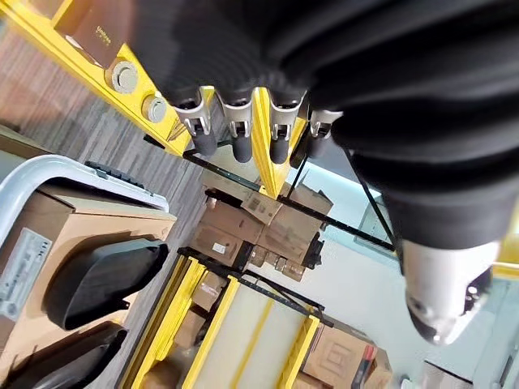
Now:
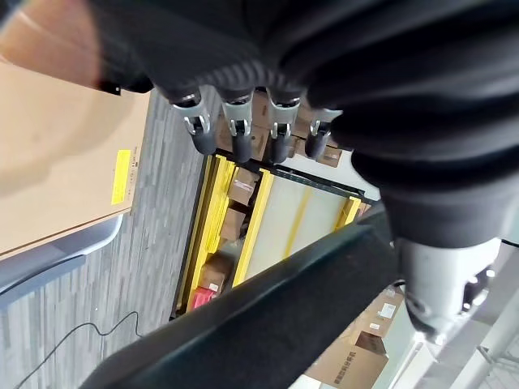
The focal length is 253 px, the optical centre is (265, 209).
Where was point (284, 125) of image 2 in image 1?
on the gripper
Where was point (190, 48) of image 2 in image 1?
on the gripper
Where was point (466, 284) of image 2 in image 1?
on the gripper
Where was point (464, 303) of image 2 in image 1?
on the gripper
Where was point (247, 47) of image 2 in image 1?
on the gripper
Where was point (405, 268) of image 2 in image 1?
on the gripper
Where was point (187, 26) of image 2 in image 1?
on the gripper
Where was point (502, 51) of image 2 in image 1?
on the gripper
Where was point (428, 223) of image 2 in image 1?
on the gripper
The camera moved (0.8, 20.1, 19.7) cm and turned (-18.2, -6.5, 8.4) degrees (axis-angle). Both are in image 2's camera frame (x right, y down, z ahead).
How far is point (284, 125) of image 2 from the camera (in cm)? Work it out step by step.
Match in image 1: it moves with the camera, so can't triangulate
Estimated depth ≈ 16.5 cm
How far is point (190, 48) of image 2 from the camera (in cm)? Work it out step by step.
Match in image 1: it moves with the camera, so can't triangulate
Estimated depth ≈ 7.3 cm
